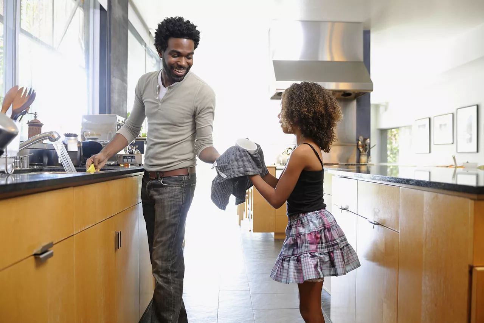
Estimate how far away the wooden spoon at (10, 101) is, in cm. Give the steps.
Edges: (16, 85), (2, 112)
Actual size across the line of sight: about 12.2 cm
Apparent size = sqrt((16 - 2)^2 + (112 - 85)^2) = 30 px
Focal length: about 370 px
Distance = focal length * actual size / apparent size = 370 * 12.2 / 30 = 150.5 cm
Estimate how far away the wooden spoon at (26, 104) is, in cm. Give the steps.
Edges: (35, 92), (12, 119)
Actual size across the line of sight: about 14.8 cm
Apparent size = sqrt((35 - 12)^2 + (119 - 92)^2) = 35 px
Distance = focal length * actual size / apparent size = 370 * 14.8 / 35 = 156.5 cm
